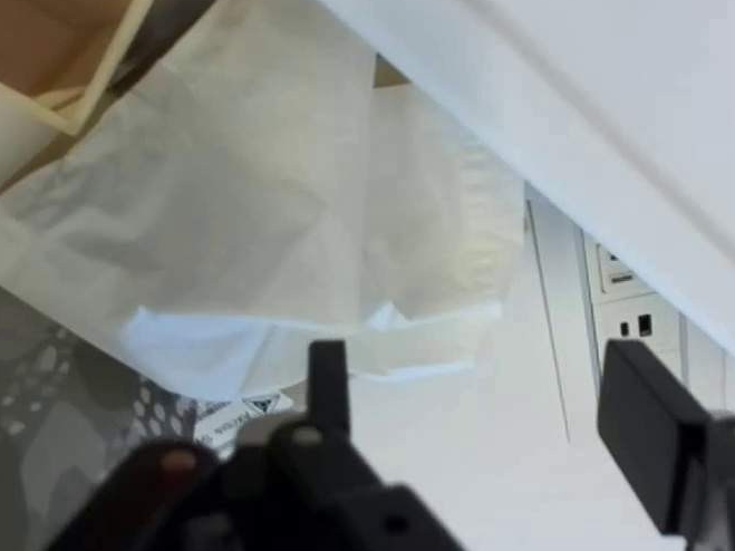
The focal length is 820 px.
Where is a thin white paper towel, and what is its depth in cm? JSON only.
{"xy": [274, 213], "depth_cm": 26.2}
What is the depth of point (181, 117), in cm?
25.2
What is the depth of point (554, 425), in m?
0.421
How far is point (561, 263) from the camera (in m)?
0.356
